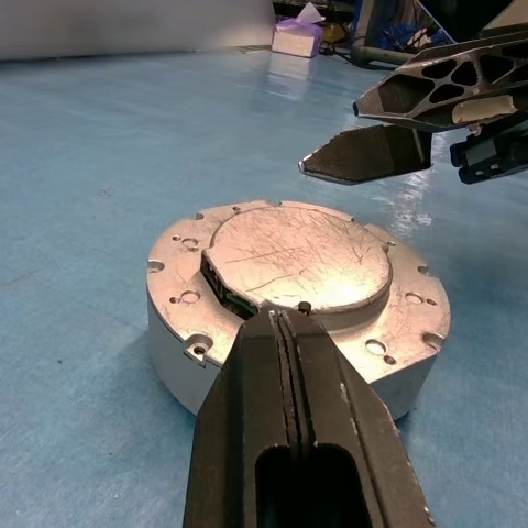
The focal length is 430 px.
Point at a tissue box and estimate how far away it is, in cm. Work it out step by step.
Location: (298, 39)
Endpoints: (274, 33), (320, 42)
Span in pixels = √((320 - 274)² + (42 - 33)²) = 47 px
Physical span ≈ 10.6 cm
Distance = focal length × physical span / span in pixels = 430 × 10.6 / 47 = 97.0 cm
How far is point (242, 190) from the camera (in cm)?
29.3
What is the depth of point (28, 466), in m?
0.11
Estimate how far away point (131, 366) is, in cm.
14.7
